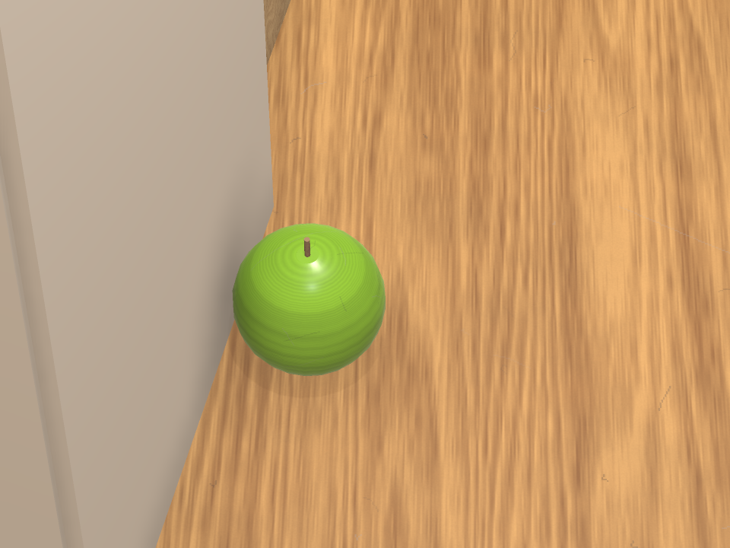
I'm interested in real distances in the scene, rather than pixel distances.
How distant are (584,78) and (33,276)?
1.533 feet

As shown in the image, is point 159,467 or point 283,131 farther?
point 283,131

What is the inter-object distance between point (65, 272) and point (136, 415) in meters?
0.149

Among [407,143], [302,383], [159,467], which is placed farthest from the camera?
[407,143]

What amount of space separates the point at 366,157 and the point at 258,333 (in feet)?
0.471

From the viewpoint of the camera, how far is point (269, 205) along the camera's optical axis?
1.193 metres

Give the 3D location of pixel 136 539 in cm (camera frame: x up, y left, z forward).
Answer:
(-10.5, 9.1, 105.0)

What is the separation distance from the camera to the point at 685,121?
1.234 m

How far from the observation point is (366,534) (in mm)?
1092

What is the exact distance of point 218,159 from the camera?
3.513 feet

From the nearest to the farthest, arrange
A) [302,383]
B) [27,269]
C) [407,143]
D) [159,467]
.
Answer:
[27,269]
[159,467]
[302,383]
[407,143]

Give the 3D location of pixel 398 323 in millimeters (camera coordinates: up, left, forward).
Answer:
(-22, -15, 1160)

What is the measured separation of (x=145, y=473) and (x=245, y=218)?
148 mm

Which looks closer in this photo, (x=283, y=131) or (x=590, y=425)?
(x=590, y=425)

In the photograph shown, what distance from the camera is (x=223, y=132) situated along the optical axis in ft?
3.510

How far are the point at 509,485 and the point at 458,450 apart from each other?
0.090ft

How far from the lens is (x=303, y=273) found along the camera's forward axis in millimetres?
1102

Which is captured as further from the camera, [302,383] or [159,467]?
[302,383]

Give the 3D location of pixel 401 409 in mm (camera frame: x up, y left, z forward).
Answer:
(-58, -16, 1131)

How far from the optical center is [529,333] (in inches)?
45.53

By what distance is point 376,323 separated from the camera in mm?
1119

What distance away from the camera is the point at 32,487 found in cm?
93.7
